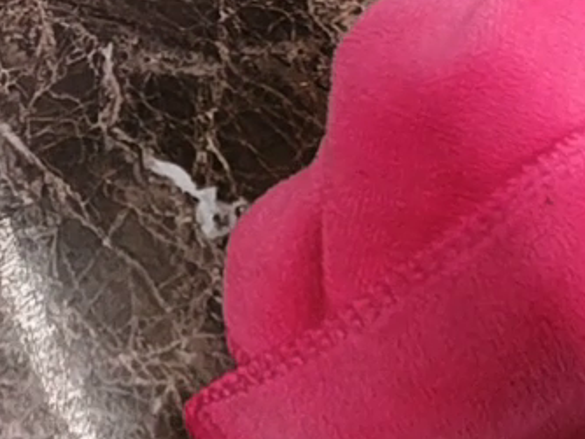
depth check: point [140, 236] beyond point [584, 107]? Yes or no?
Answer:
yes
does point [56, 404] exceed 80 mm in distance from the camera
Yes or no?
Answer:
yes
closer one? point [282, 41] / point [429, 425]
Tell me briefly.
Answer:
Point [429, 425].
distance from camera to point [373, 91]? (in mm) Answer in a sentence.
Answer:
It's about 116 mm away.
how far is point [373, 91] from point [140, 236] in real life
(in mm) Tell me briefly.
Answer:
roughly 66 mm
